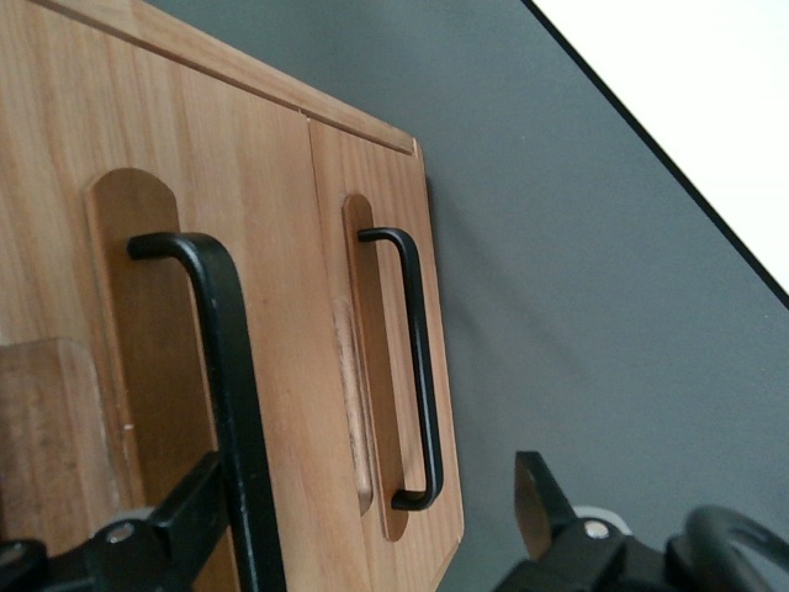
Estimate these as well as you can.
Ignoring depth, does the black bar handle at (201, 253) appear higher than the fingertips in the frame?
Yes.
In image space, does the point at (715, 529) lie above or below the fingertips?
The point at (715, 529) appears below the fingertips in the image.
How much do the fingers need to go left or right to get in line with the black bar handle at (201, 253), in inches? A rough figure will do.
Just about 2 in left.
